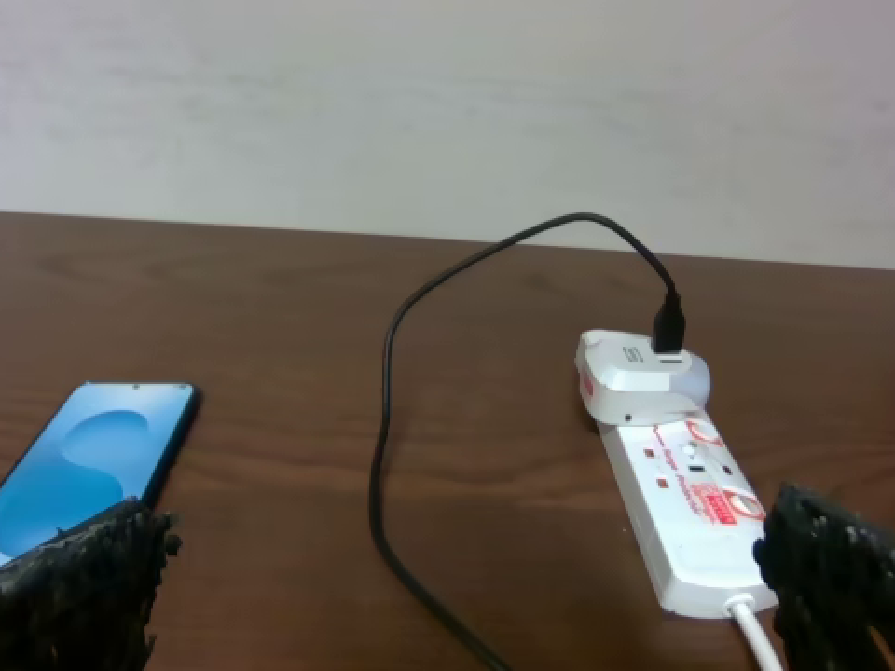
> How long is the white socket, as best you can tell?
(A) 10.2 cm
(B) 4.7 cm
(A)
> To pick up the white socket, how wide is it across?
(A) 4.3 cm
(B) 6.2 cm
(B)
> What's the as-the-crow-flies distance from the white socket at [687, 492] to the white adapter at [640, 375]?
(A) 30.9 cm
(B) 6.5 cm
(C) 18.4 cm
(D) 10.9 cm
(B)
